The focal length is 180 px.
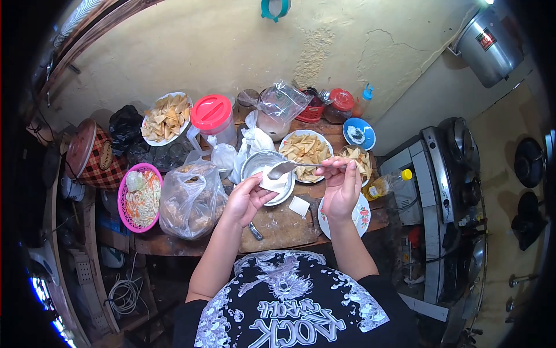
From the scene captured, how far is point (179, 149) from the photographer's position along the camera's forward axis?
1.908 ft

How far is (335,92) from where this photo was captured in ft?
2.126

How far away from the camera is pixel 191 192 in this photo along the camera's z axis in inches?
17.76

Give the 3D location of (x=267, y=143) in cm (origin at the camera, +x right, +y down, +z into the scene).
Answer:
(-6.2, -10.8, 61.5)

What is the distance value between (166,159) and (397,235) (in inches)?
77.31

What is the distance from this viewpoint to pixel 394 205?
59.65 inches

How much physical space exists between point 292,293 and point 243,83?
0.679 meters

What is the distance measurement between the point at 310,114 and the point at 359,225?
1.591 feet

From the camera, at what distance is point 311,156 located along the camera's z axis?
2.100 ft

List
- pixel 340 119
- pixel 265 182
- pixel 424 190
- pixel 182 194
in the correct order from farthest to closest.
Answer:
pixel 424 190 → pixel 340 119 → pixel 182 194 → pixel 265 182

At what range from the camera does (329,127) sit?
758 millimetres

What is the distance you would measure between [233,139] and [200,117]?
186 mm

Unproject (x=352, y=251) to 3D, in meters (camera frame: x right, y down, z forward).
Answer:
(0.136, 0.156, 0.320)

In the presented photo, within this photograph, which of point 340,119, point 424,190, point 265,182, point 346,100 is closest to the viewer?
point 265,182

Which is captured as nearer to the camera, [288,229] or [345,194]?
[345,194]

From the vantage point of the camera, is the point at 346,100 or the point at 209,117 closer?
the point at 209,117

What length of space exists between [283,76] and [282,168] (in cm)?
43.3

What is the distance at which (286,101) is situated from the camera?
51.2 centimetres

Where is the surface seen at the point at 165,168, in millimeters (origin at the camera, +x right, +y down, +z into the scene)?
(-514, -26, 637)

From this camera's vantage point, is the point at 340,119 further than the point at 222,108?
Yes

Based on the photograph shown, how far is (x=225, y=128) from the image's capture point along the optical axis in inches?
20.11

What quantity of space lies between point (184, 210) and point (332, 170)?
40.3 centimetres

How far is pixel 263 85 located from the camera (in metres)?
0.626
